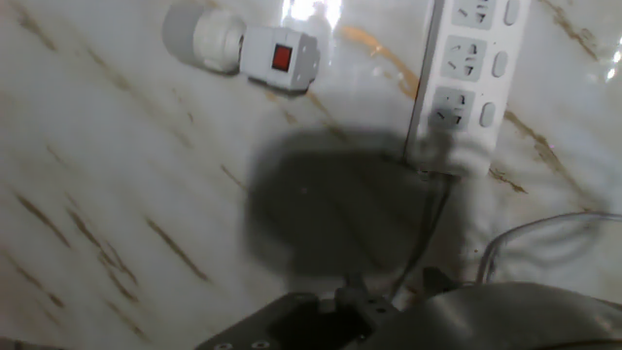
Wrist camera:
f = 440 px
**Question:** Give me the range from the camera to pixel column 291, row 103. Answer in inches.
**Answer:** 15.9 in

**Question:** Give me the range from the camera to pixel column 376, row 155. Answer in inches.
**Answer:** 16.4 in

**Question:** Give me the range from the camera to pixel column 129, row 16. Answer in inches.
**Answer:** 15.1 in

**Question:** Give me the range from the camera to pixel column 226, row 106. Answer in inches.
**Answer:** 15.9 in

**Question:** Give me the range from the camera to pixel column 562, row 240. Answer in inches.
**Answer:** 17.4 in

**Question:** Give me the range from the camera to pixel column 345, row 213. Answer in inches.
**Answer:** 17.0 in

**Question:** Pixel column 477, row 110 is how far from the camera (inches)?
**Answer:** 14.7 in

